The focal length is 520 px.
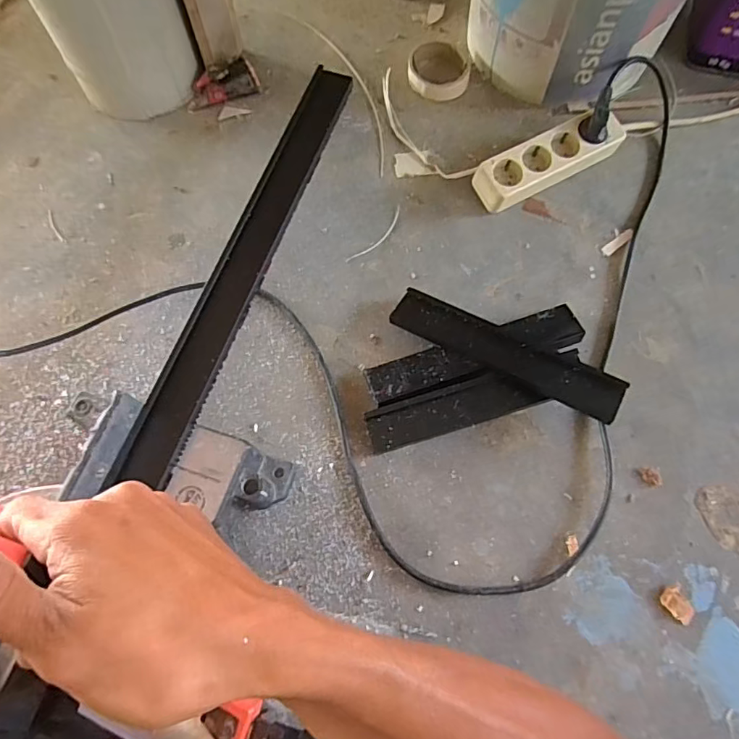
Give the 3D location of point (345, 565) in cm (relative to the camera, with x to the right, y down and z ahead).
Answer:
(-2.4, 19.6, 52.6)

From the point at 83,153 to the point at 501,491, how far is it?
0.69 m

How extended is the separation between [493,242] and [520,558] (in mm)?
375

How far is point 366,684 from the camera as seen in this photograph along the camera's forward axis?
0.715 feet

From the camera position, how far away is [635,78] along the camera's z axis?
74.4cm

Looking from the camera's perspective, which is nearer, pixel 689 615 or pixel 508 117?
pixel 689 615

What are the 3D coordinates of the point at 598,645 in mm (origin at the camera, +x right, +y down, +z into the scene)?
(217, 261, 496)

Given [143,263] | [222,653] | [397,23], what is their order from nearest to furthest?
1. [222,653]
2. [143,263]
3. [397,23]

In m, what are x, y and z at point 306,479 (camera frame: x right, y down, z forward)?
(-0.067, 0.117, 0.557)

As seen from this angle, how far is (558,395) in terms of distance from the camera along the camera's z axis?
0.56 m

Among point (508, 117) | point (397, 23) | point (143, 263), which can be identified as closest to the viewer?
point (143, 263)

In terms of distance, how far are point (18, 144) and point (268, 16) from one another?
15.95 inches

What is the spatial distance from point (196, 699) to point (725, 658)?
20.48 inches

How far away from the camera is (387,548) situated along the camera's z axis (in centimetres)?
52.6

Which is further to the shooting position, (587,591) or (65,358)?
(65,358)

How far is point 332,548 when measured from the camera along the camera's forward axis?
53.2 cm

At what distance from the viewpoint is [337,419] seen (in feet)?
1.90

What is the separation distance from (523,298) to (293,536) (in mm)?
381

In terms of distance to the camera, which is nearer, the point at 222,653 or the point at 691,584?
the point at 222,653

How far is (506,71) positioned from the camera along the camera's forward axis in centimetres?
72.3

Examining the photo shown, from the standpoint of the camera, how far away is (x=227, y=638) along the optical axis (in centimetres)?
19.9

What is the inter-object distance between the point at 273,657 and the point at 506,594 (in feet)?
1.21

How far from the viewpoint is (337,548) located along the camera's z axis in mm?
531
